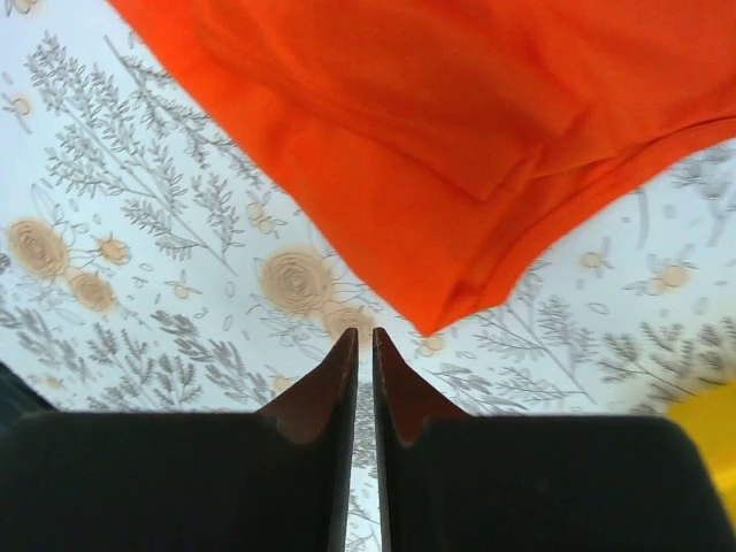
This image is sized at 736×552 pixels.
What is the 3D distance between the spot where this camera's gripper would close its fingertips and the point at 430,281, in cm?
9.7

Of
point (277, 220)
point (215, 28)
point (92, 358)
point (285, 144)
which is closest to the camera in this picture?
point (215, 28)

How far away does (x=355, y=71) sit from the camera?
181 mm

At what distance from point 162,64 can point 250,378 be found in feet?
0.633

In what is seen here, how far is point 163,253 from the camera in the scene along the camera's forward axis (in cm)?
27.3

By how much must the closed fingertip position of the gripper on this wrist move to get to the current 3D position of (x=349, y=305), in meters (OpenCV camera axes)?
(-0.010, -0.005, 0.119)

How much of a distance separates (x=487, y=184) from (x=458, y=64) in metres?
0.054

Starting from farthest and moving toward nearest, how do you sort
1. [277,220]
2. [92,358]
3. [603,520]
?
[92,358], [277,220], [603,520]

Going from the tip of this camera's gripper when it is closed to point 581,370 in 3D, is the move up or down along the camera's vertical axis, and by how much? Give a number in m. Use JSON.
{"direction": "down", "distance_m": 0.033}

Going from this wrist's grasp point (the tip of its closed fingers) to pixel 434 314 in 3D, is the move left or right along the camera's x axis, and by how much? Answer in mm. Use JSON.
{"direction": "right", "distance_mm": 37}

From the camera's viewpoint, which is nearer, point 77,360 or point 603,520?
point 603,520

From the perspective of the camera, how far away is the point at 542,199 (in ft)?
0.711

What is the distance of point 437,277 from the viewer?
0.237 metres

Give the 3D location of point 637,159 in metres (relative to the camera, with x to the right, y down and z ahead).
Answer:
(0.123, -0.056, 0.205)

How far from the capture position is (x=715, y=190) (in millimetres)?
211

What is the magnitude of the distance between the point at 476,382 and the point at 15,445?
0.267m

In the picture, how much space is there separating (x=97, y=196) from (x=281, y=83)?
145 mm

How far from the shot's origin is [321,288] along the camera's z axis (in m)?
0.266

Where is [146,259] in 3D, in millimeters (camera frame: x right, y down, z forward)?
(-137, -13, 277)

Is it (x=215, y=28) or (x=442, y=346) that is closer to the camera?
(x=215, y=28)

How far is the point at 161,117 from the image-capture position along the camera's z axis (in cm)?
23.8

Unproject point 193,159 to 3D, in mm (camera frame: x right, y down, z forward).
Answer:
(-95, -66, 245)

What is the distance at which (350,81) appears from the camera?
0.605 feet

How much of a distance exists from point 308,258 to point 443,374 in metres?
0.109

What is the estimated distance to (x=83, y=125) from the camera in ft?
0.808

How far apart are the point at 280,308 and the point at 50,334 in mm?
177

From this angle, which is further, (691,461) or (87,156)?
(87,156)
